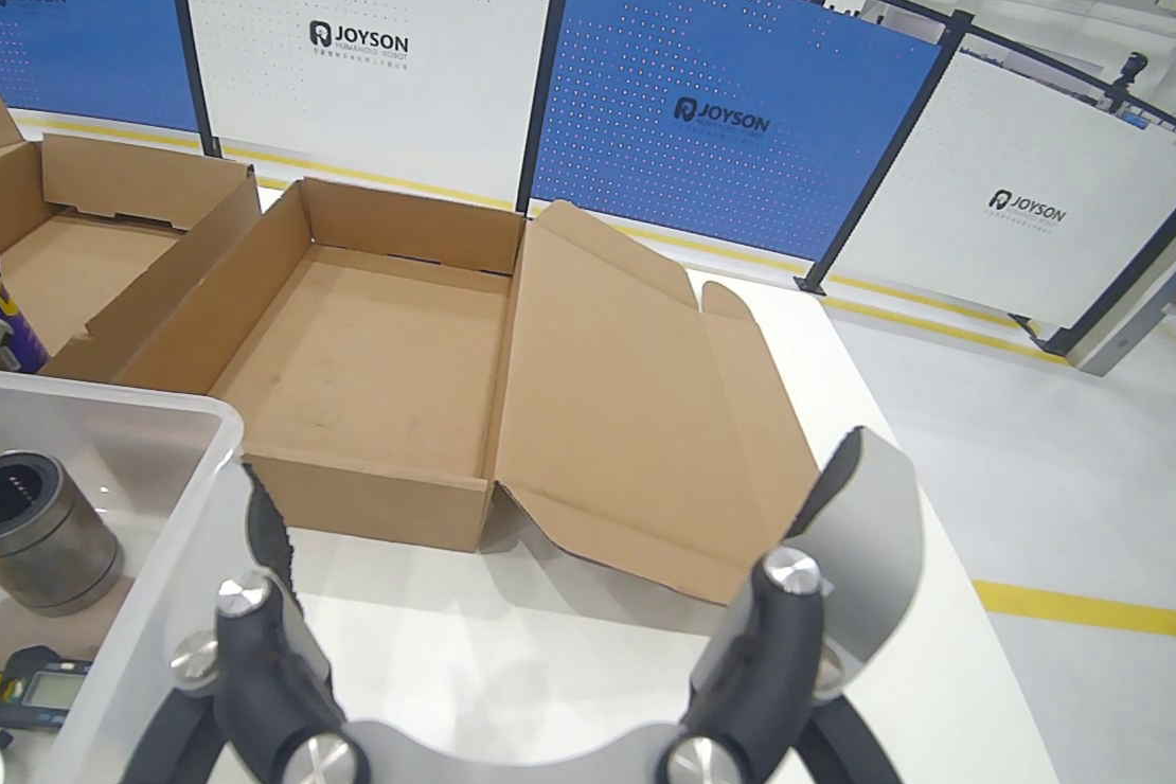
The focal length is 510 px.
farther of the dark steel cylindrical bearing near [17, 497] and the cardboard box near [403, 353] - The cardboard box
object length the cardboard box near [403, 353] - 48.5 cm
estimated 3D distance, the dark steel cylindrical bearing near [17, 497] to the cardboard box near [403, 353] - 25.7 cm
